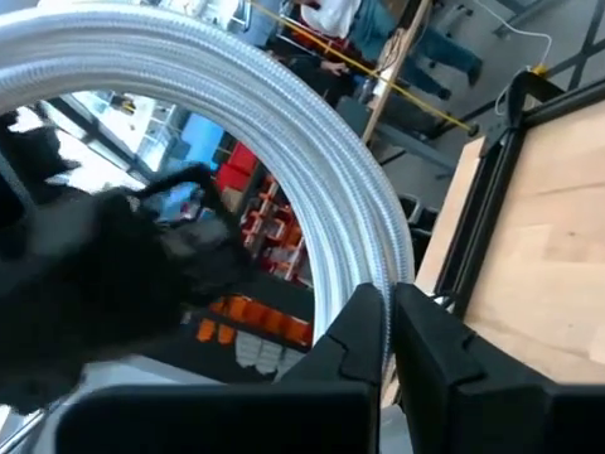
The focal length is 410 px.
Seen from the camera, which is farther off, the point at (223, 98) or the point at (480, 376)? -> point at (223, 98)
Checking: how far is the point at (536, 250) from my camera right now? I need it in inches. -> 18.4
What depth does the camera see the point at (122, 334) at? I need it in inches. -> 5.8
